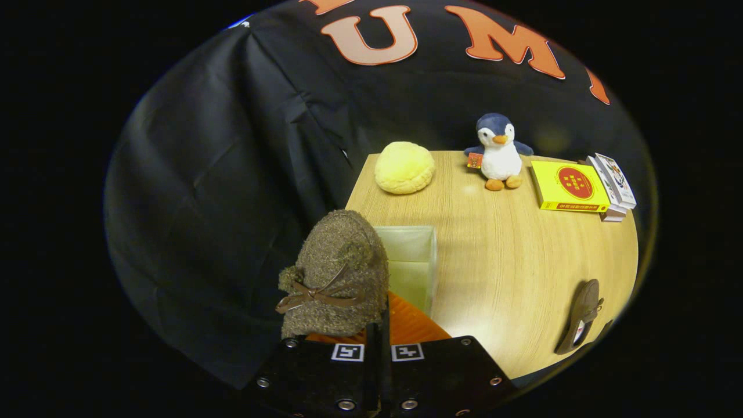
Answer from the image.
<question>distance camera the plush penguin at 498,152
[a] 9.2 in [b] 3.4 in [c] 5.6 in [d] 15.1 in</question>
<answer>d</answer>
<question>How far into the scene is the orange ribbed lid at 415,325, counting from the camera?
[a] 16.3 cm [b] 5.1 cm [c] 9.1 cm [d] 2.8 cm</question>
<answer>c</answer>
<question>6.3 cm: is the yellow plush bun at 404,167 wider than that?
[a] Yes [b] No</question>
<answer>a</answer>
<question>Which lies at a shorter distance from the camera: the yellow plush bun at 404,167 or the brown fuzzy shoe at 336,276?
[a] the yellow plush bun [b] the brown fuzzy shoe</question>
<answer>b</answer>
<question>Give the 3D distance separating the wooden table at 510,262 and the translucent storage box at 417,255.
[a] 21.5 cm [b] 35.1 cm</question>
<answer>a</answer>
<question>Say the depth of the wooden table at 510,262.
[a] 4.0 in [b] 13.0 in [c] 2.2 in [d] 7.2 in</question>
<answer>b</answer>
